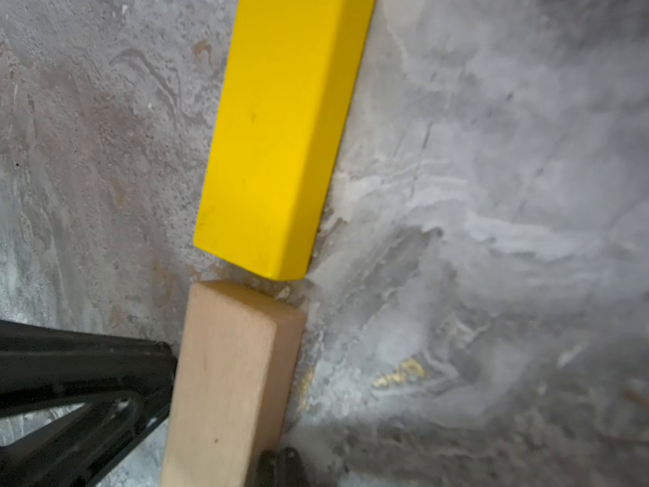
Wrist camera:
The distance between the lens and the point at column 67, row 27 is 15.7 centimetres.
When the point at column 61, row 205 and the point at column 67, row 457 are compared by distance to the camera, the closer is the point at column 67, row 457.
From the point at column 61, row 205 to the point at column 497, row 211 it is 18.0 centimetres.
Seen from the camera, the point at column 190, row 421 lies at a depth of 8.9 centimetres.
